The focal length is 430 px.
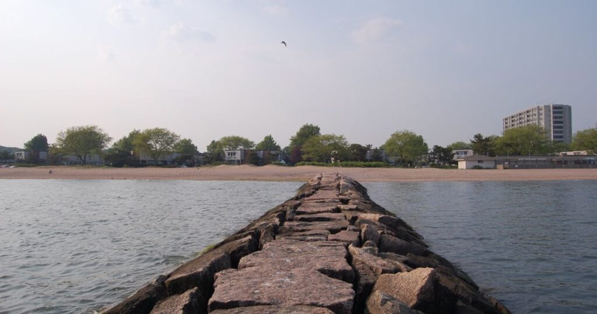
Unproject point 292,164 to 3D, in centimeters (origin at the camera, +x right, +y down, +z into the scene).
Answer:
(-103, 132, 7238)

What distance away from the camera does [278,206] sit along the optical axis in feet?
37.7

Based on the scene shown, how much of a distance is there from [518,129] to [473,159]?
18.8m

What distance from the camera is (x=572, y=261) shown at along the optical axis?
25.2 ft

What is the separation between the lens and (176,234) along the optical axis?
1100cm

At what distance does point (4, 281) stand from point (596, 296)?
8.83 meters

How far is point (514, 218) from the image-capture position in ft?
43.8

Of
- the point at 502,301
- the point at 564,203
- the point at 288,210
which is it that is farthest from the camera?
the point at 564,203

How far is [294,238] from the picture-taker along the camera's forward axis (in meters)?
5.95

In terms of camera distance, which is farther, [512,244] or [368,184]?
[368,184]

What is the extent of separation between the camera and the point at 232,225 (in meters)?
12.2

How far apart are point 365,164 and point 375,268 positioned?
48.3 meters

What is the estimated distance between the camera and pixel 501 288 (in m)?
6.08

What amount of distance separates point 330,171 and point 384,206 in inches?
881

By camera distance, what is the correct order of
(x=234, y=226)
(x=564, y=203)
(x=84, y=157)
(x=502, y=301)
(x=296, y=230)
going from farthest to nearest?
(x=84, y=157), (x=564, y=203), (x=234, y=226), (x=296, y=230), (x=502, y=301)

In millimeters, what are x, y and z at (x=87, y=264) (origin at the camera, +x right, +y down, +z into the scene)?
(-3906, 1983, 8008)

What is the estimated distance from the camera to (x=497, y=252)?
847cm

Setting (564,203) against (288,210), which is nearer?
(288,210)

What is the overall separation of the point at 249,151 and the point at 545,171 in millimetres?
46549

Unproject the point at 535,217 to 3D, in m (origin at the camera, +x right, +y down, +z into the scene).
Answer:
(7.51, 1.91, 13.70)

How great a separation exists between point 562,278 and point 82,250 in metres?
9.07

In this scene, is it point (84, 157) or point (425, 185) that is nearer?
point (425, 185)

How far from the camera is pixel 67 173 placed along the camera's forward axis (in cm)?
5150
